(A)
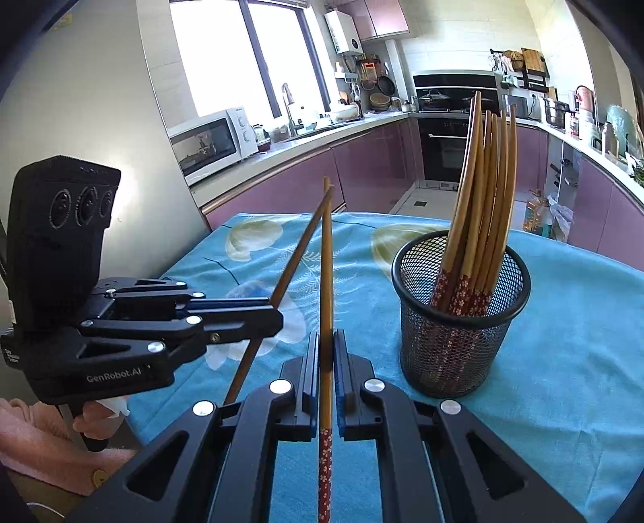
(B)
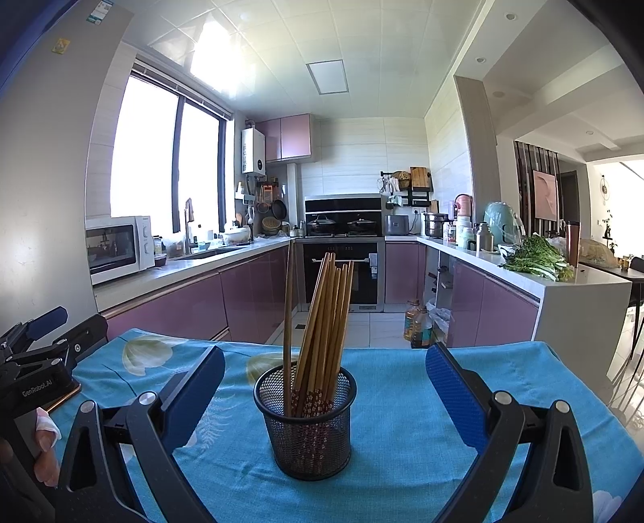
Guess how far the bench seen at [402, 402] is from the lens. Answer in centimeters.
Roughly 28.4 cm.
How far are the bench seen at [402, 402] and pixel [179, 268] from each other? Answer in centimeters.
Roughly 102.9 cm.
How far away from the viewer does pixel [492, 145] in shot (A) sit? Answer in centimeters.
Roughly 12.5 cm.
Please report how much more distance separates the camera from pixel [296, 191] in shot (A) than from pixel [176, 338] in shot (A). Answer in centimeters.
Roughly 86.1 cm.
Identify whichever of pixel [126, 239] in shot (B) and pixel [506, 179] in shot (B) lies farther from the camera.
Pixel [506, 179] in shot (B).
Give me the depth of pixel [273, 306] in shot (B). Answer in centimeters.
Roughly 201.4 cm.
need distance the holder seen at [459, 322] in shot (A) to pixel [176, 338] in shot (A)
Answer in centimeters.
Roughly 13.2 cm.
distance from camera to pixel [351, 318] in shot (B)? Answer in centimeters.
Roughly 245.6 cm.
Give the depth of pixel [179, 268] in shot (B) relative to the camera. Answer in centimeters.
Roughly 96.4 cm.
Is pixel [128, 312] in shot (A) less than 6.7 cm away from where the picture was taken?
No.
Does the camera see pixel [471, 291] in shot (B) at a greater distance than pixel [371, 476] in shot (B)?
Yes.
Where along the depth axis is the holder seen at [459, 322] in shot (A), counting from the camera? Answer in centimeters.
Roughly 10.5 cm.
